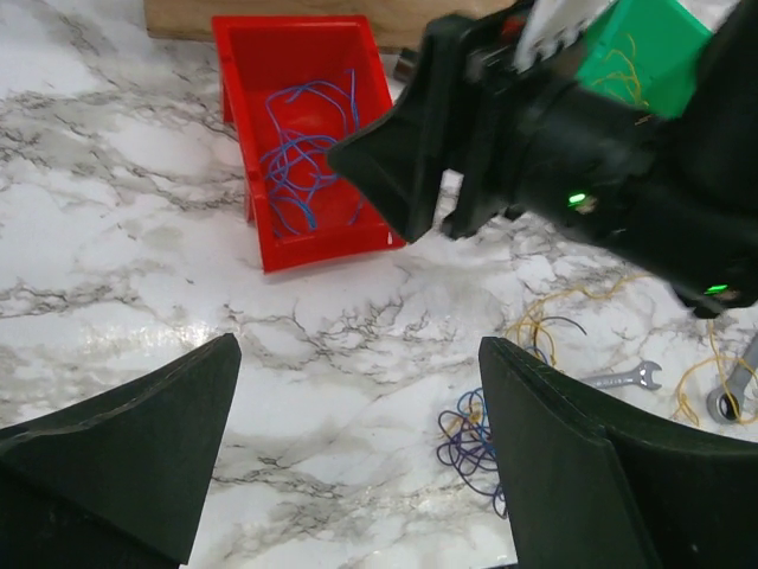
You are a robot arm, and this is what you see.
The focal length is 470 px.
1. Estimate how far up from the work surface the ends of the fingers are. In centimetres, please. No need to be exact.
23 cm.
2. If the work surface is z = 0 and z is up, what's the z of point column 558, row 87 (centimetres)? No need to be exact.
24 cm.
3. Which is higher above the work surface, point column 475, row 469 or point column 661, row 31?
Point column 661, row 31.
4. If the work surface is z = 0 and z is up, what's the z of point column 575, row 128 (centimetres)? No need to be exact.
25 cm.
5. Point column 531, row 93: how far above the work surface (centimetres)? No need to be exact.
24 cm.
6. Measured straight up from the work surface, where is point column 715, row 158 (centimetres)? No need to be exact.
29 cm.
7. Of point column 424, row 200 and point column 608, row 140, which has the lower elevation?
Point column 424, row 200.
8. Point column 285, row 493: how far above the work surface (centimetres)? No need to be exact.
0 cm.
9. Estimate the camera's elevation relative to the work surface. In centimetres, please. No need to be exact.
38 cm.
